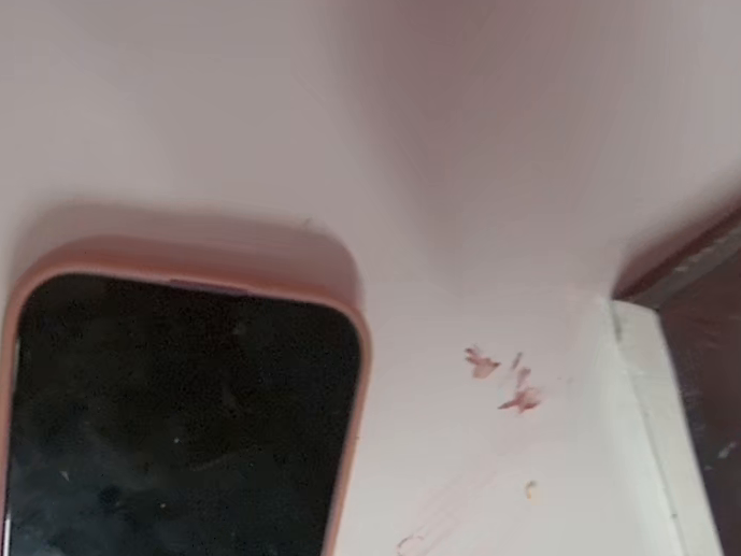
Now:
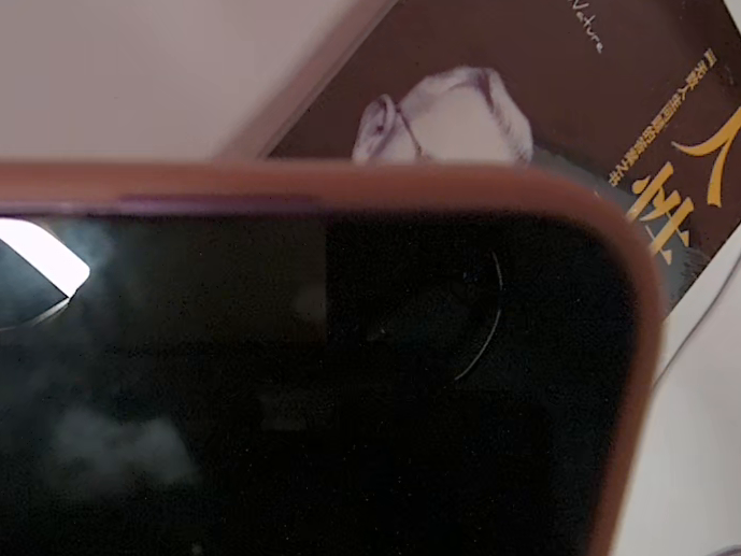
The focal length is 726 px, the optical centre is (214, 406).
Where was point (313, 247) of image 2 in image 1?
moved
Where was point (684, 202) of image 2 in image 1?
out of view
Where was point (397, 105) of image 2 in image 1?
out of view
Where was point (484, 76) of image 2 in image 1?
out of view
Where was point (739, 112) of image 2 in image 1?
out of view
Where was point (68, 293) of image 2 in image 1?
moved
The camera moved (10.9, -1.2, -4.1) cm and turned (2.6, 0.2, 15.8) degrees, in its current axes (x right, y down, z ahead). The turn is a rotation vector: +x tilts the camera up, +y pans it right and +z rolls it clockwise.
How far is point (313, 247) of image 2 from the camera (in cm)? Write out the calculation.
In image 1: it moved, so can't triangulate
Depth by eye: about 5.6 cm
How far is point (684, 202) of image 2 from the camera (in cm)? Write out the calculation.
In image 1: out of view, so can't triangulate
Depth by eye: about 25.4 cm
